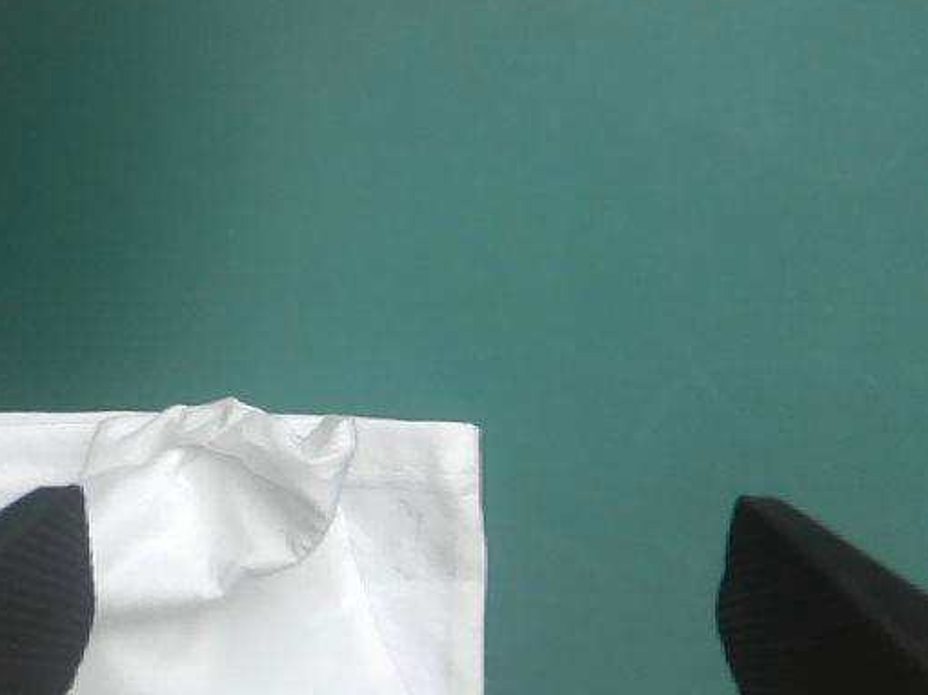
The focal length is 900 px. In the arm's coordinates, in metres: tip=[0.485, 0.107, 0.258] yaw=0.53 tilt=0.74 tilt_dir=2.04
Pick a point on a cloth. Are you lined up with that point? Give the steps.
Cloth: pixel (284, 637)
Where the gripper would land if lowered straight down: (364, 618)
Gap right in the image ≈ -0.023 m
Gap up in the image ≈ -0.006 m
Image right, in the arm's axes = (cos(yaw), sin(yaw)) = (cos(0.53), sin(0.53)) = (0.863, 0.506)
Image up, in the arm's axes = (-sin(yaw), cos(yaw)) = (-0.506, 0.863)
Move = gap right * image right + gap up * image up = -0.023 * (0.863, 0.506) + (-0.006) * (-0.506, 0.863) = (-0.017, -0.017) m
New position = tip + move = (0.485, 0.107) + (-0.017, -0.017) = (0.468, 0.090) m
Length of the move = sqrt((-0.017)^2 + (-0.017)^2) = 0.024 m
Lined up (within 0.02 m)? 0.024 >= 0.02, so no
